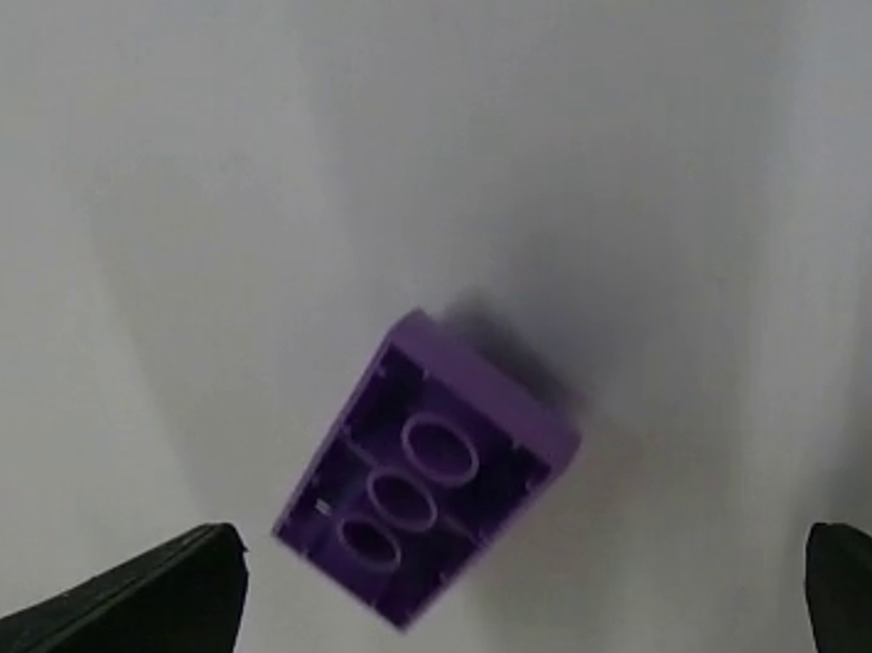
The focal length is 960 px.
Say whether the small purple brick is left of the gripper.
yes
How far forward must the end effector still travel before its fingertips draw level with the small purple brick? (Unit: cm) Round it.
approximately 1 centimeter
